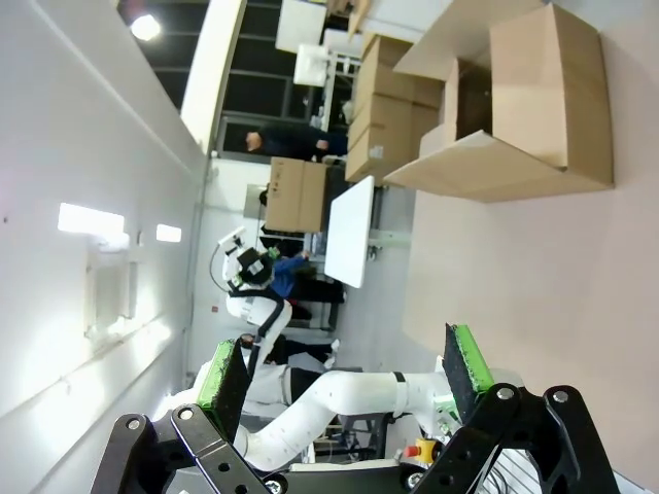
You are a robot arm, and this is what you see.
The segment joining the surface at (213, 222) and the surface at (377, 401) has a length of 4.9m.
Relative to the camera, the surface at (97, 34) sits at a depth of 1.8m.
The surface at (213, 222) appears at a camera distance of 5.3m.
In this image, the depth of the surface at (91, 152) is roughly 2.1m.
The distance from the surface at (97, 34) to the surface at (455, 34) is 2.4m.
